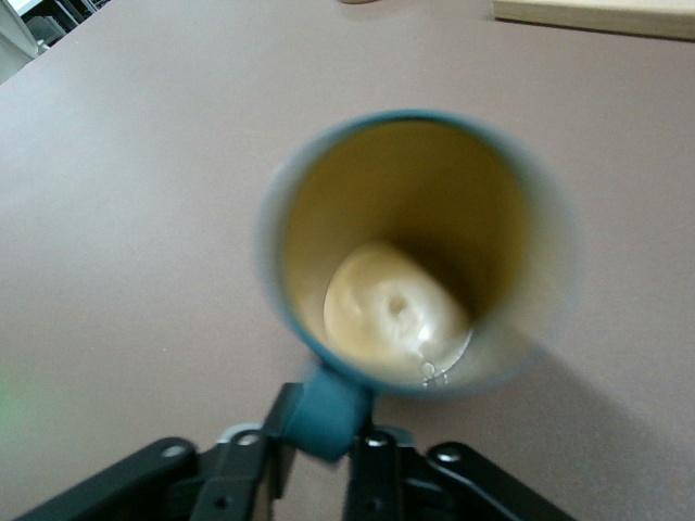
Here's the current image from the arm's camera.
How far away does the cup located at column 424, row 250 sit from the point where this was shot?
7.1 in
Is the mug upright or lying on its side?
Upright
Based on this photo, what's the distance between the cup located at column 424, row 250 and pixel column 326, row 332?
2.1 in
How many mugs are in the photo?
Just one
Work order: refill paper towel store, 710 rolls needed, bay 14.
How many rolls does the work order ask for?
The work order asks for 710 rolls.
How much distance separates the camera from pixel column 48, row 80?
29.5 in
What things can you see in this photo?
A mug with a blue rim and handle, a black gripper, a plain tabletop and part of a pale, flat-sided object at the top edge.
